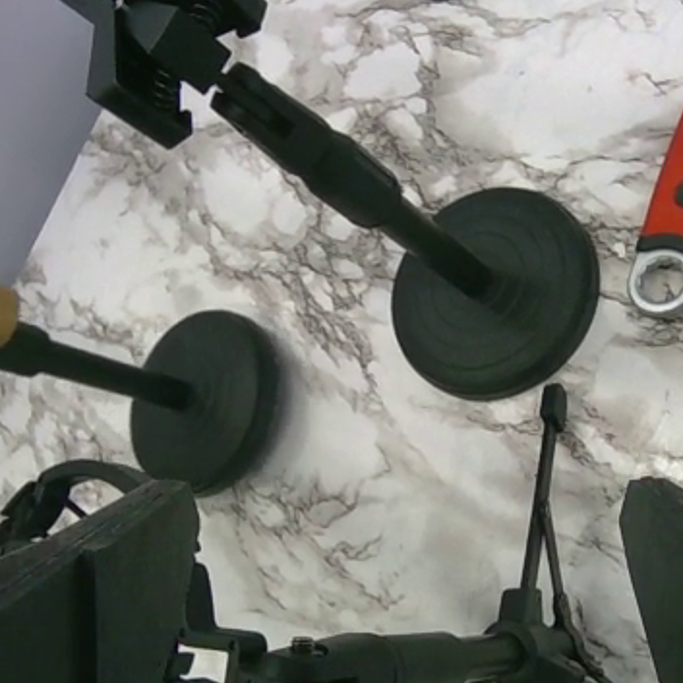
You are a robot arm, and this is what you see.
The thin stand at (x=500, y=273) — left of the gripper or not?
no
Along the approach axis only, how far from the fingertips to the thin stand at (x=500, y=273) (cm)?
20.2
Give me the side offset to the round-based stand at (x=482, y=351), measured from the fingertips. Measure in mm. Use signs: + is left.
-29
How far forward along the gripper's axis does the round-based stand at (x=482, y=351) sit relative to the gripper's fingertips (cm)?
17.2
